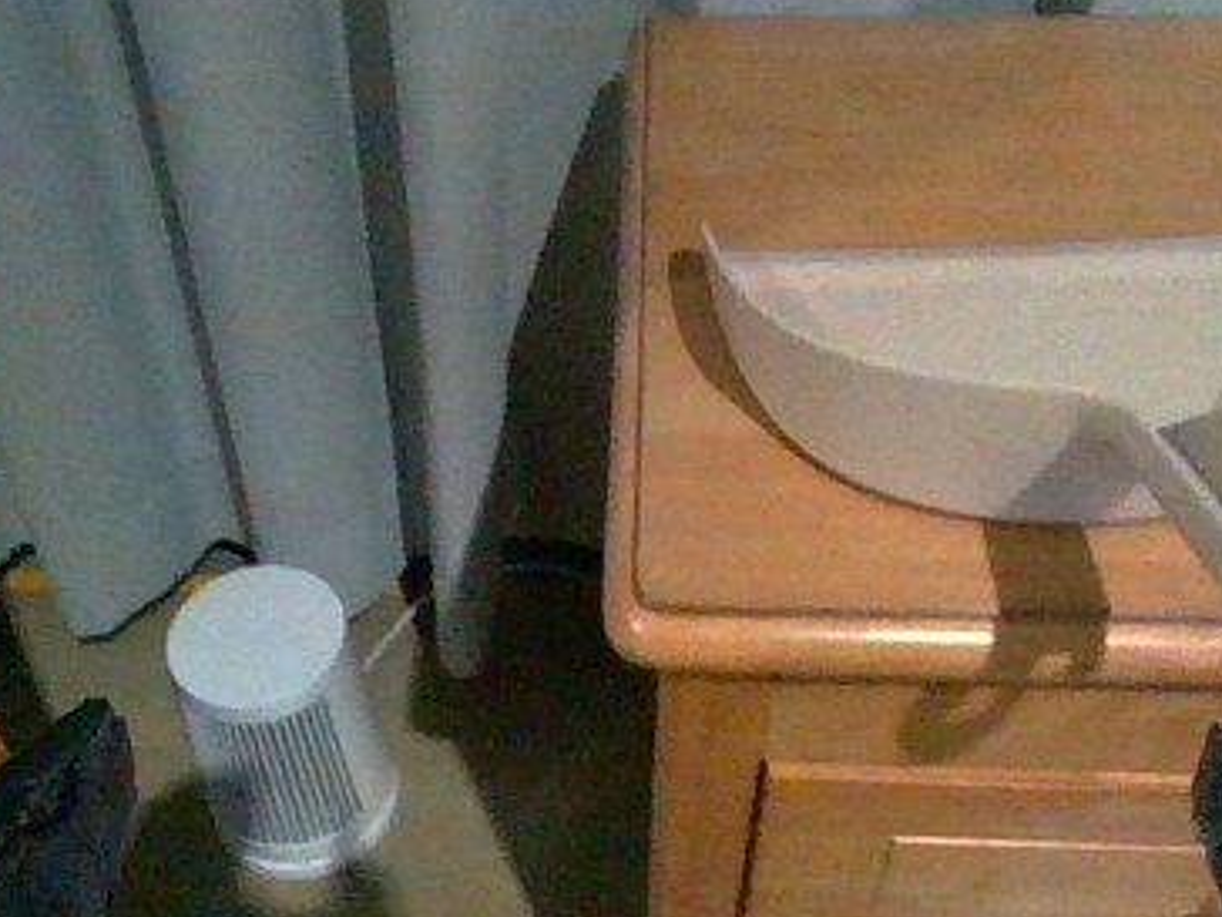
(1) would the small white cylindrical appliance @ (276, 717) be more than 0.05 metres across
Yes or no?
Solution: Yes
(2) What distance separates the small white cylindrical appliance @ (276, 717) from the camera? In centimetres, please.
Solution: About 78.0 centimetres.
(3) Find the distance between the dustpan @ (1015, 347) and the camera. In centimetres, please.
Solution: That's 48.2 centimetres.
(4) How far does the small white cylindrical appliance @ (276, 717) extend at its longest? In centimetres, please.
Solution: It's about 21.6 centimetres long.
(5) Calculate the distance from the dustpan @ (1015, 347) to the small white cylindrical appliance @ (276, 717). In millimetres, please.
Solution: 478 millimetres or so.
